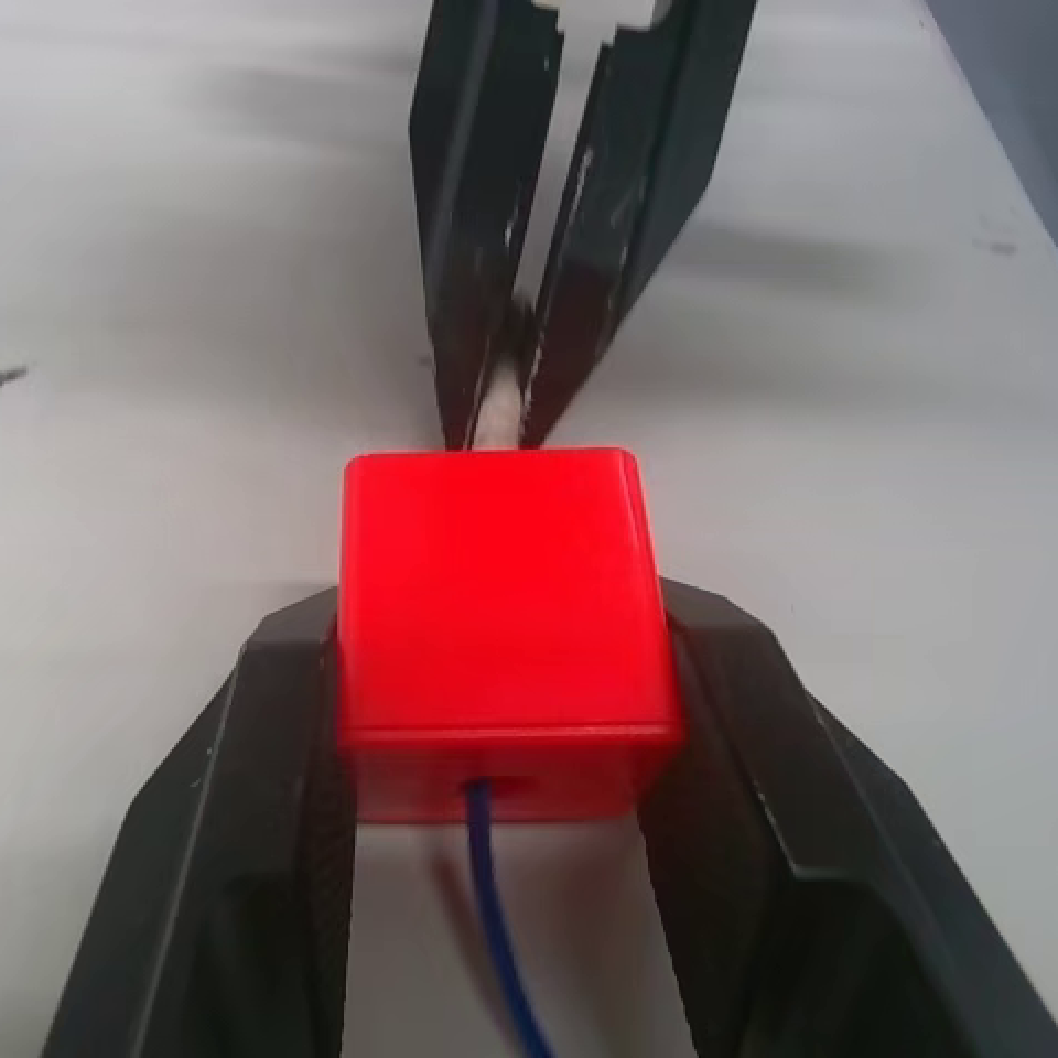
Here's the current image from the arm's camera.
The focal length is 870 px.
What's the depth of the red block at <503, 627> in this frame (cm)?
~7.5 cm

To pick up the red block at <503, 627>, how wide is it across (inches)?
~1.1 in

